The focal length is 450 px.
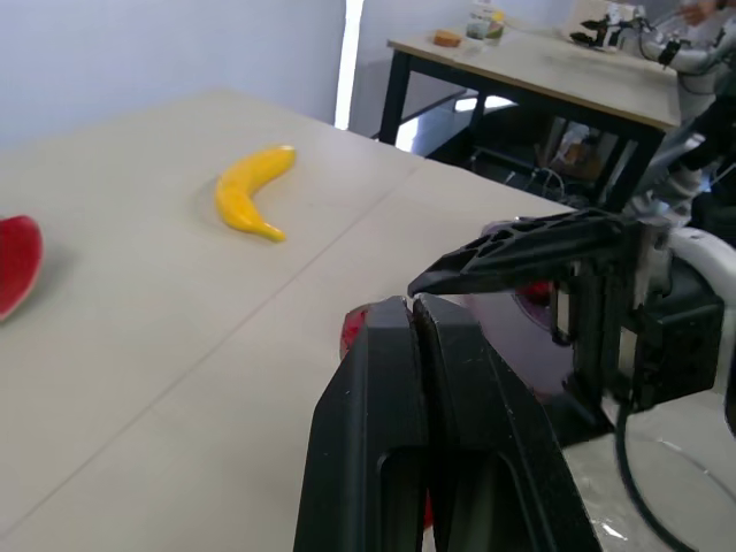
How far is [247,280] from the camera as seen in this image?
0.40m

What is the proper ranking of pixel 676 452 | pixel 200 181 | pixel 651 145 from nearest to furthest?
pixel 676 452, pixel 200 181, pixel 651 145

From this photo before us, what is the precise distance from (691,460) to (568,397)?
20.4 centimetres

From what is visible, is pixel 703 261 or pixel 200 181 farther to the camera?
pixel 200 181

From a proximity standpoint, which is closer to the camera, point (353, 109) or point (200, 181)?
point (200, 181)

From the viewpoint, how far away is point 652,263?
155 millimetres

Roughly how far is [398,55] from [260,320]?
1.10 m

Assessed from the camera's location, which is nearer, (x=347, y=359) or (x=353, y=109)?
(x=347, y=359)

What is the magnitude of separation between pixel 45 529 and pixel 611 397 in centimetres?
28.0

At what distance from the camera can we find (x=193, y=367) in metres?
0.32

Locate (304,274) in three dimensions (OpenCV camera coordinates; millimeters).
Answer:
(-61, -1, 416)

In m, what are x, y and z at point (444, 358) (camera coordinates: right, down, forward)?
(0.011, 0.013, 0.068)

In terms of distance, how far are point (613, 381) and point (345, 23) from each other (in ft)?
4.00

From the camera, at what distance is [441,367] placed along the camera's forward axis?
2.66 inches

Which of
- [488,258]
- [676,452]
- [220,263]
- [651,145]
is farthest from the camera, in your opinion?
[651,145]

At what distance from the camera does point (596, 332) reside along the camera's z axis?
17.5 cm

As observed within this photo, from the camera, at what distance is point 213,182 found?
51.5cm

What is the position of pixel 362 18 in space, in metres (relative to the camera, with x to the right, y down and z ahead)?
(-0.021, -0.682, 1.199)

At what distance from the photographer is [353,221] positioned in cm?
49.8

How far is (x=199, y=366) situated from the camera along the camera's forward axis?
1.053ft

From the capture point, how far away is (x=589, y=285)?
170mm

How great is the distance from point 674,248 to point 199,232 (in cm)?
39.3

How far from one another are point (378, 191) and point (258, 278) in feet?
0.72
